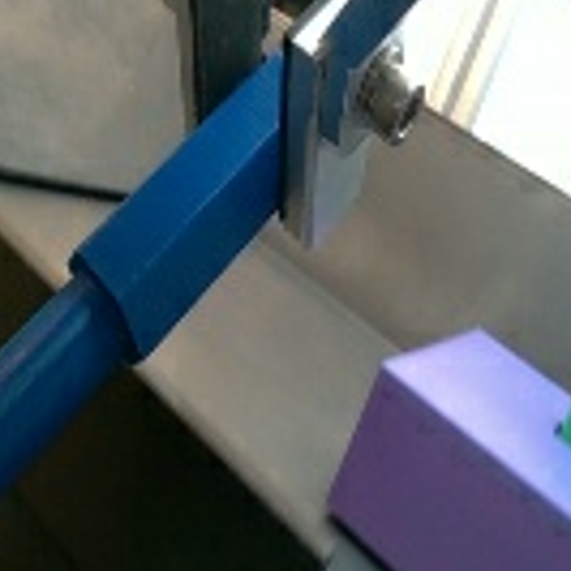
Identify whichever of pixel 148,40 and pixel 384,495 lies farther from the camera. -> pixel 148,40
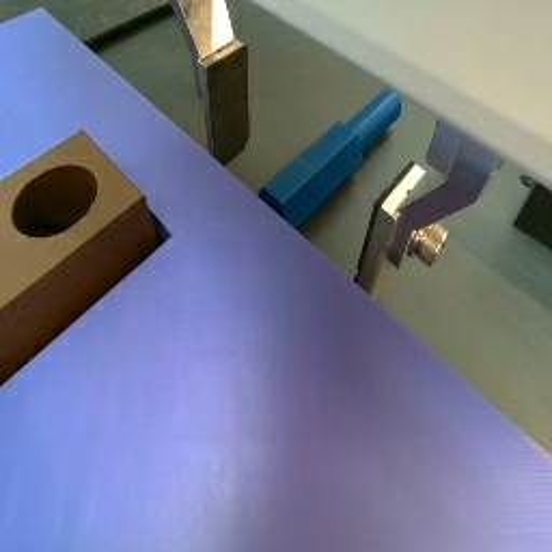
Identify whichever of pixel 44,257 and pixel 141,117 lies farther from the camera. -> pixel 141,117
